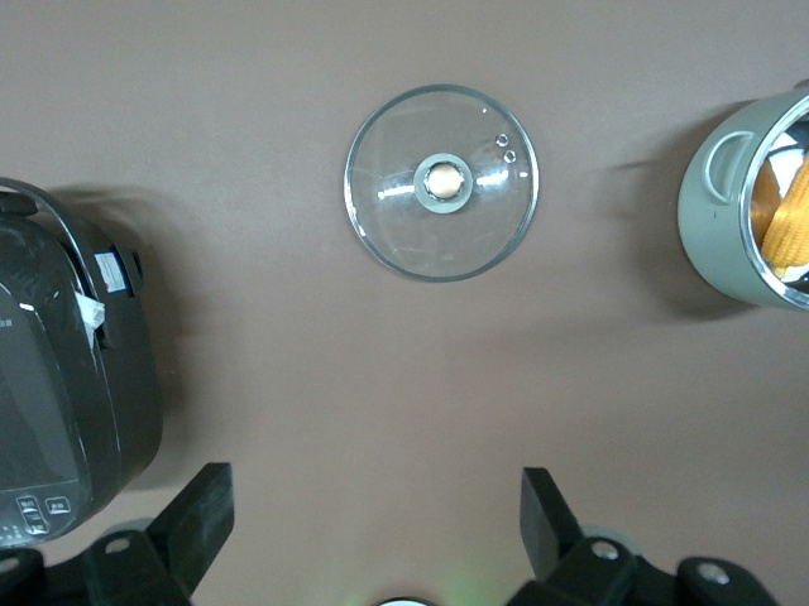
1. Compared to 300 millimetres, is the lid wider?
No
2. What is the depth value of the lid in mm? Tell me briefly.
The depth is 621 millimetres.
